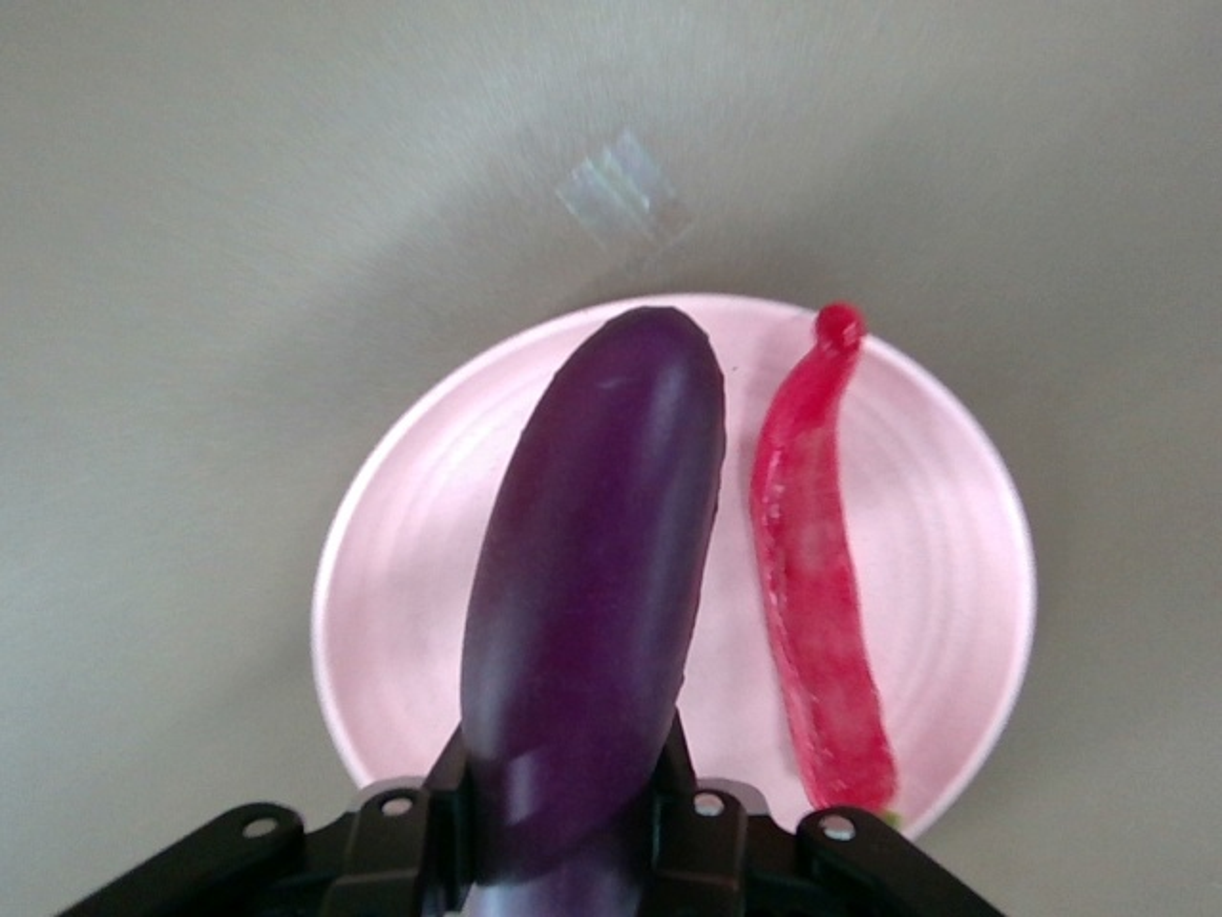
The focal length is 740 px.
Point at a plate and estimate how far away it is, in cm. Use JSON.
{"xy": [940, 543], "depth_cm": 20.9}
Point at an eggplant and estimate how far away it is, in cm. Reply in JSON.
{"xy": [596, 543], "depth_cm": 11.5}
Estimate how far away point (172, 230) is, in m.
0.188
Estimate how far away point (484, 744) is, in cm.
11.7
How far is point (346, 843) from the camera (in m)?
0.109
